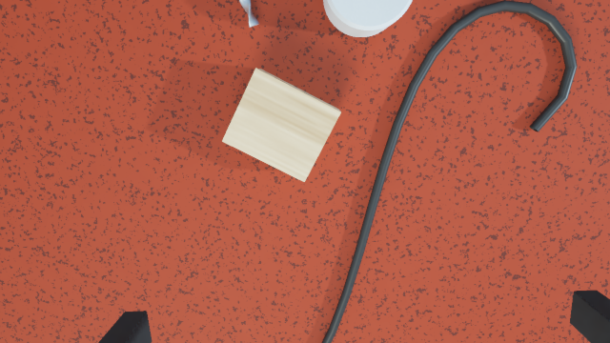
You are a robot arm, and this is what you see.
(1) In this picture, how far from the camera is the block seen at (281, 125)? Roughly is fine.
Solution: 18 centimetres
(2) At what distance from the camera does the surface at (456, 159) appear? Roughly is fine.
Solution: 20 centimetres
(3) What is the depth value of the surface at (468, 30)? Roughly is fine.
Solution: 19 centimetres
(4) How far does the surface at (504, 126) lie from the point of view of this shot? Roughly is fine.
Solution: 20 centimetres
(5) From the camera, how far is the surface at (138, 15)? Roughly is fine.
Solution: 19 centimetres
